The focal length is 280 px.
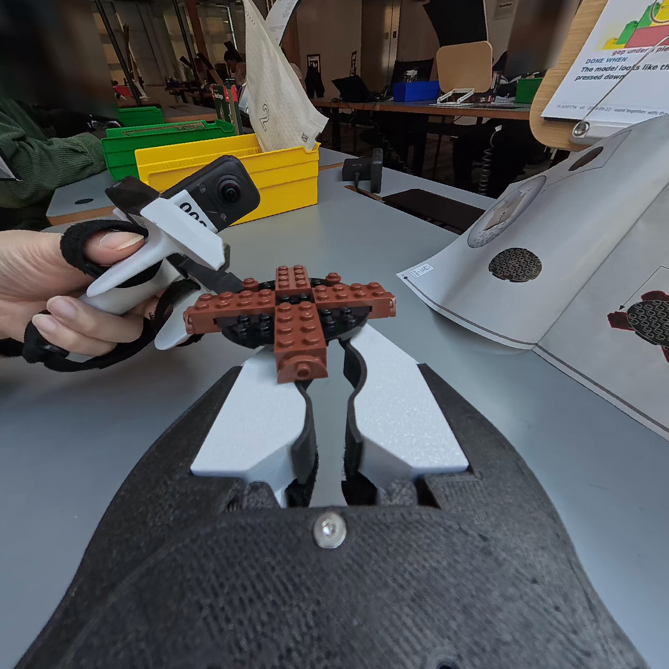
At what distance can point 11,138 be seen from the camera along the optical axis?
25.55 inches

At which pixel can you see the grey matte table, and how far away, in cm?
[108, 416], 22.4 cm

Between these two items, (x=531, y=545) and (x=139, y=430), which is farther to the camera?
(x=139, y=430)

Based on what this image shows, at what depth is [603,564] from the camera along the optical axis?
14.6 centimetres

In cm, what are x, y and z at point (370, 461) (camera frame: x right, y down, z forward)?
(0.9, 3.2, 7.0)

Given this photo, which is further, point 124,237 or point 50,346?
point 50,346

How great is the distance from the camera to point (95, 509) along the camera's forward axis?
17.5 centimetres

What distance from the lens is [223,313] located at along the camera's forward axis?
0.343ft

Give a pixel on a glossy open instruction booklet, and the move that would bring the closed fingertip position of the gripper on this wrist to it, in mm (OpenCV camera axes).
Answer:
(543, 271), offset (166, -36, 68)

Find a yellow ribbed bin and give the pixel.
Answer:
[253, 170]

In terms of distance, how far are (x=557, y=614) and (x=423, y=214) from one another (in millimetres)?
538

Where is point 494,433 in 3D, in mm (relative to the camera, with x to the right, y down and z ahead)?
(41, 25, 72)

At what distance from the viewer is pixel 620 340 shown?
20.5 cm

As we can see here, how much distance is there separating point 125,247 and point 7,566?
0.189 m

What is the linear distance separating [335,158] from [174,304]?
2.770ft

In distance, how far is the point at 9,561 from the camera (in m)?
0.158

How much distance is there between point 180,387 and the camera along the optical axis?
0.242 m

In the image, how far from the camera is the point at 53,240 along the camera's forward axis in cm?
16.5

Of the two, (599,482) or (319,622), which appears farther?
(599,482)

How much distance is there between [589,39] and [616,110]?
8.5 cm
